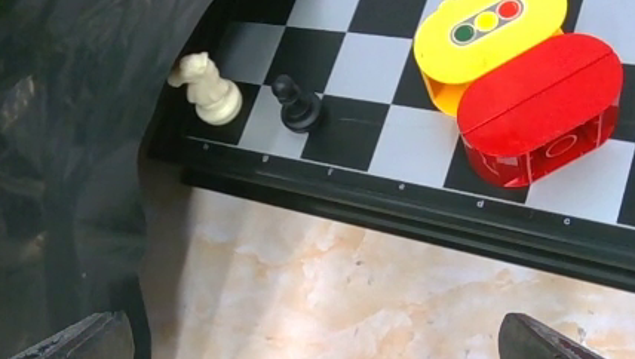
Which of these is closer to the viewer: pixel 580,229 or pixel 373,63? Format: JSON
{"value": "pixel 580,229"}
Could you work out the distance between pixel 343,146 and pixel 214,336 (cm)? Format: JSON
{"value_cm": 12.1}
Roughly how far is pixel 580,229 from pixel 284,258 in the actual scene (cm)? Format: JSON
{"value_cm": 14.9}
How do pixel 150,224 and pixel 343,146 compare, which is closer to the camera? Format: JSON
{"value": "pixel 343,146"}
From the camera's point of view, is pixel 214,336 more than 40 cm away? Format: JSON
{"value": false}
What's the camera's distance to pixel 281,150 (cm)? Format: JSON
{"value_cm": 31.7}
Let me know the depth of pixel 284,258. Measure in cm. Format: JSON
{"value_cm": 33.6}
